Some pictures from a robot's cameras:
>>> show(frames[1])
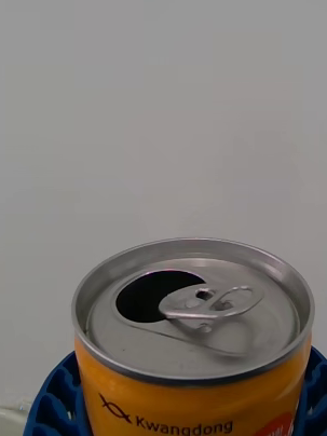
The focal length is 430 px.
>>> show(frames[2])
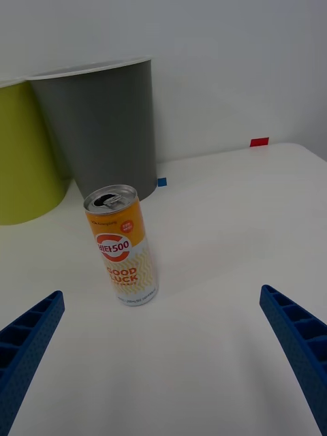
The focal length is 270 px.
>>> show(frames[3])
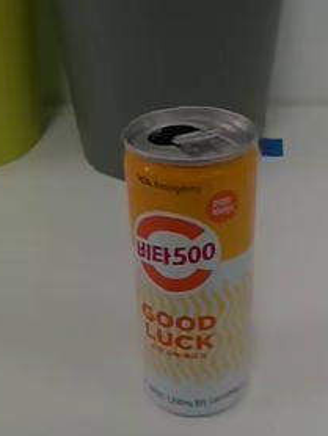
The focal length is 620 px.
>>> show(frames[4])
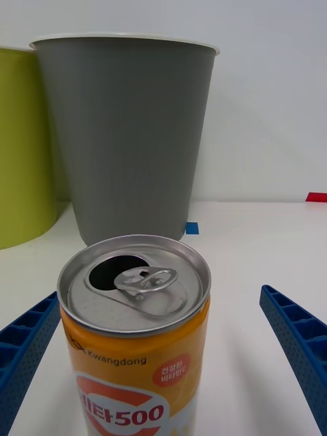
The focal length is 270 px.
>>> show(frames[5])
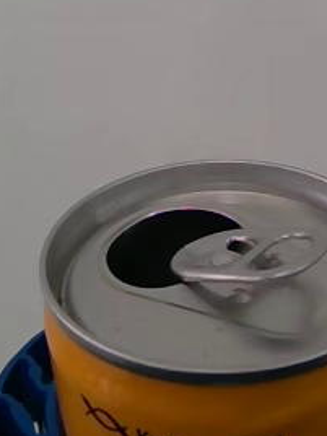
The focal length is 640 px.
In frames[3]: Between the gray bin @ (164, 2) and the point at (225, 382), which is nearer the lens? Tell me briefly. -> the point at (225, 382)
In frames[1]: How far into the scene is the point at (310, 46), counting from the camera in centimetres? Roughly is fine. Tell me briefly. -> Close to 19 cm.
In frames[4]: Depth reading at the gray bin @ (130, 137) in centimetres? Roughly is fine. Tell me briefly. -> 26 cm.
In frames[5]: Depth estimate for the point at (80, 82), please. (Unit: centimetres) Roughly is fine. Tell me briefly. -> The point at (80, 82) sits about 20 cm away.
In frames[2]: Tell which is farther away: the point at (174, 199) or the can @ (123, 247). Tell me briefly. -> It would be the point at (174, 199).
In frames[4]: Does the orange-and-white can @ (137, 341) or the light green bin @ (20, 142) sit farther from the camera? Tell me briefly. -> The light green bin is further.
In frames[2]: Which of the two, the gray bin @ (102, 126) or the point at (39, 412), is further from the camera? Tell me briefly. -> The gray bin @ (102, 126), it's more distant.
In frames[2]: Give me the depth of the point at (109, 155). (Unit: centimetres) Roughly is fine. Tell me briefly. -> 44 cm from the camera.
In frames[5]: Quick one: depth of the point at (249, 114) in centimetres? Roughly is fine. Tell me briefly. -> That's 20 cm.
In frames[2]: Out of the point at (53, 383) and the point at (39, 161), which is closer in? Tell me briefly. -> The point at (53, 383) is closer to the camera.
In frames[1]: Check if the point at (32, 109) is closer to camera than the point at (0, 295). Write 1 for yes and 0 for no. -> 1
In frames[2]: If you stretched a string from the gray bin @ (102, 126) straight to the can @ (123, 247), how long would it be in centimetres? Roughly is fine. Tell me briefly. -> Roughly 23 cm.
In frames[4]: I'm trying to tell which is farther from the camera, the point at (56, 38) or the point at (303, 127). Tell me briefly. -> Probably the point at (303, 127).
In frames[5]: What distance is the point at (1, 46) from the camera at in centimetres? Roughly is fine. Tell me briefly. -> Roughly 20 cm from the viewpoint.
